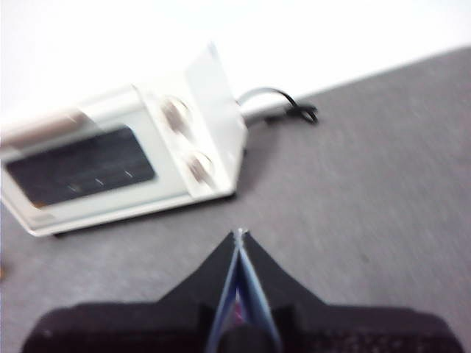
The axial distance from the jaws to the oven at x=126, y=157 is 318 millimeters.
